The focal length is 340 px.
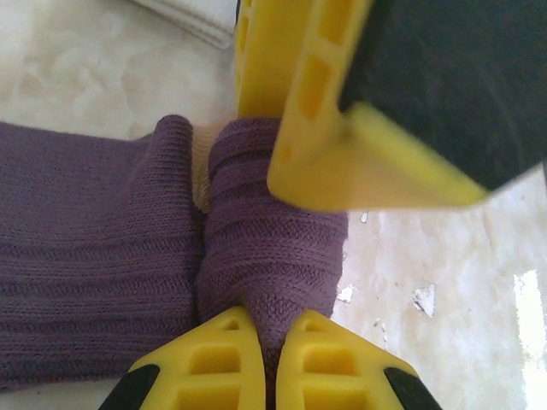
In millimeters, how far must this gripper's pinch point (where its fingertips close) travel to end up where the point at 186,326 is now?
26

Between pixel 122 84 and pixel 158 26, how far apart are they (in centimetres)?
3.8

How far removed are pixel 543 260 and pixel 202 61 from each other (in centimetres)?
21.9

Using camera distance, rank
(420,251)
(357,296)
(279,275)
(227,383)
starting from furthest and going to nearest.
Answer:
1. (420,251)
2. (357,296)
3. (279,275)
4. (227,383)

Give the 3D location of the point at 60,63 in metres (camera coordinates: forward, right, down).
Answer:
(0.127, -0.079, -0.055)

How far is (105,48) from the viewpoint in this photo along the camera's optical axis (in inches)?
5.39

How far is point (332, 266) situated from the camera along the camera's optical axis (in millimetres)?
92

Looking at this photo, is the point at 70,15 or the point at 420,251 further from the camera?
the point at 420,251

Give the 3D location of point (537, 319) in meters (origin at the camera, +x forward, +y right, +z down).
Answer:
(0.175, 0.142, 0.059)

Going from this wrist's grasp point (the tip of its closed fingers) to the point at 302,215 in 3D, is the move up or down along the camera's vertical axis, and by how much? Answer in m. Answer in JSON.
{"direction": "up", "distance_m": 0.032}

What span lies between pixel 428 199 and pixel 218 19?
0.434 feet

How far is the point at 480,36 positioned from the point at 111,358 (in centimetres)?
11.1

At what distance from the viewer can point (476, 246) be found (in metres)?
0.178

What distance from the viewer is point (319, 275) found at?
8.9 centimetres

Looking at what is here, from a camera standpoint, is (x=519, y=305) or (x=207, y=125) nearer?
(x=207, y=125)

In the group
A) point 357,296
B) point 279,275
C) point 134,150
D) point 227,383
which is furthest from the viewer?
point 357,296

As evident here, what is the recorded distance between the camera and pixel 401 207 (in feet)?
0.223

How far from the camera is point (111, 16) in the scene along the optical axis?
0.470 ft

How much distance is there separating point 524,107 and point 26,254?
12.0cm

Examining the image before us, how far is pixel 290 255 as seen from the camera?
0.282 feet

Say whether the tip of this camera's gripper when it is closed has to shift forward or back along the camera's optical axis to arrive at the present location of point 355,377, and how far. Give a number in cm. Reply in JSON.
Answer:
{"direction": "back", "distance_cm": 3.5}

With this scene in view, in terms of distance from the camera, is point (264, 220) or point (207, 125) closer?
point (264, 220)

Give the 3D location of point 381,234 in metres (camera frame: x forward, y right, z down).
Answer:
(0.157, 0.053, 0.012)

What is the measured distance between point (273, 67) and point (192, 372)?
8.5 cm

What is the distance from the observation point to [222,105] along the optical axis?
0.487 ft

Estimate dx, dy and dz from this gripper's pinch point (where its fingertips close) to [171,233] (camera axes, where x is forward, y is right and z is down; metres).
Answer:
(0.012, -0.031, -0.026)

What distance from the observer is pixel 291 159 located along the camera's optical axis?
0.221 ft
